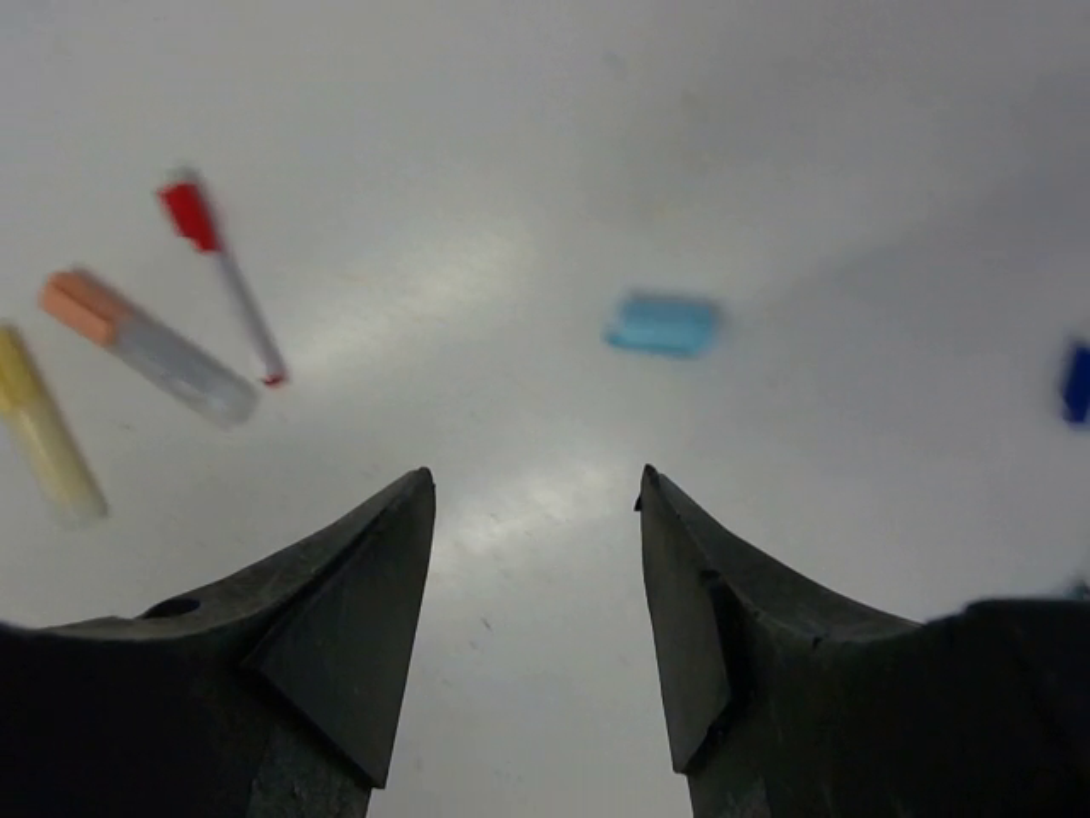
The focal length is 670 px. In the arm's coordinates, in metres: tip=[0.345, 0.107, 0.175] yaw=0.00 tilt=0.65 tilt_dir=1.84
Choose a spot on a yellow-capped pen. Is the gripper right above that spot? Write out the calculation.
Yellow-capped pen: pixel (28, 409)
Spot straight below the gripper: (622, 355)
Offset right in the picture: about -0.323 m
Offset up in the picture: about -0.039 m
Picture right, in the arm's axes = (cos(yaw), sin(yaw)) = (cos(0.00), sin(0.00)) = (1.000, 0.000)
Picture up, in the arm's axes = (-sin(yaw), cos(yaw)) = (0.000, 1.000)
Move = offset right * picture right + offset up * picture up = -0.323 * (1.000, 0.000) + (-0.039) * (0.000, 1.000) = (-0.323, -0.039) m
New position = tip + move = (0.345, 0.107) + (-0.323, -0.039) = (0.022, 0.068) m
Length of the move = sqrt((-0.323)^2 + (-0.039)^2) = 0.325 m
Lined up (within 0.02 m)? 0.325 >= 0.02, so no
